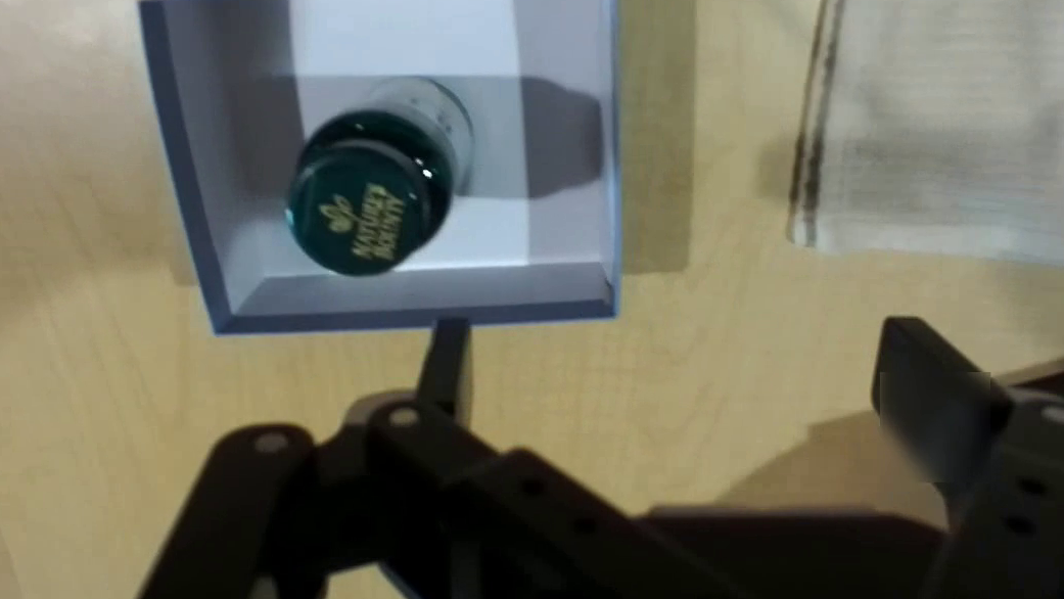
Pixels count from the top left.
Tell me if the dark cap at (358, 195) would slide into a 2 centimetres opening without touching the sides.
no

Which one's further back, the dark cap at (358, 195) or the grey box at (268, 57)? Answer in a sentence.
The grey box is the more distant one.

distance camera the bottle at (385, 156)
Answer in centimeters. Tell me briefly.
About 21.1 centimetres.

